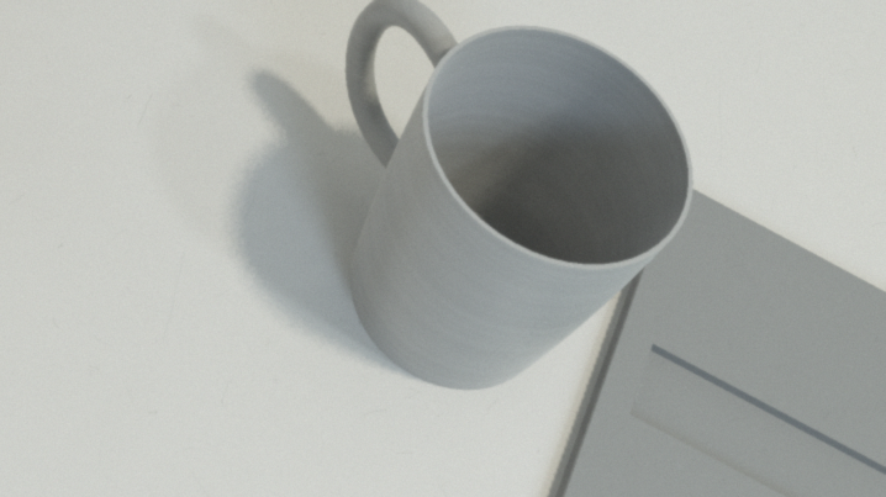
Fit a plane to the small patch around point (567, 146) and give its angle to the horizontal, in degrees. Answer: 87
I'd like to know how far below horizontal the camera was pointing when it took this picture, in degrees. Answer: 53
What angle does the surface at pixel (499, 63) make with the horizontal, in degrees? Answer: 88
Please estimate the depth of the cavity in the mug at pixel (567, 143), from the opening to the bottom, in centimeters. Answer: 9.0
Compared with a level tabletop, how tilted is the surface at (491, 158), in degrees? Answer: 85
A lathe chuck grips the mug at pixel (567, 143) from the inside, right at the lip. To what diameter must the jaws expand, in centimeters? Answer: 8.0
